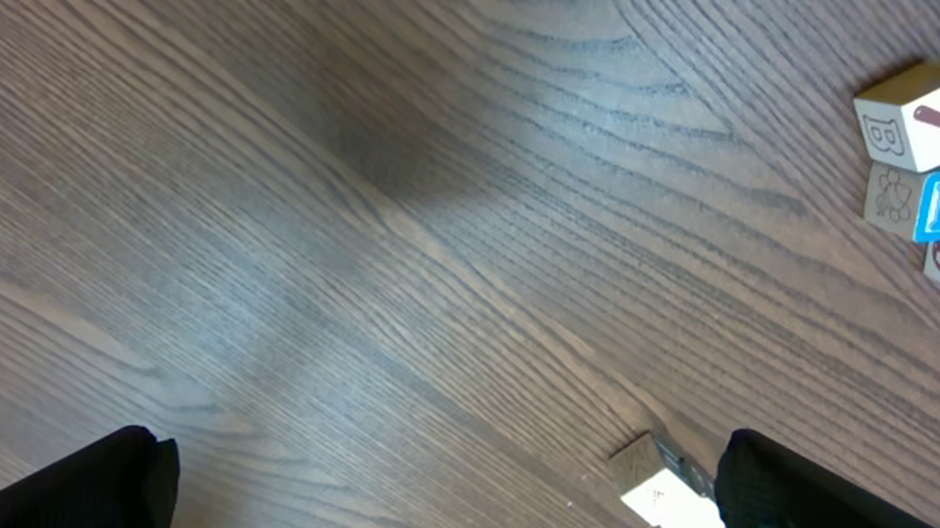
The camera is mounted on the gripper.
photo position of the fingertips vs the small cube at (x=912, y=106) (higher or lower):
Lower.
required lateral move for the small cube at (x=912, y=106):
Right.
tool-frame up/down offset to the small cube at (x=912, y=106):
Up: 3.6 centimetres.
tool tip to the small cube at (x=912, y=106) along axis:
14.2 centimetres.
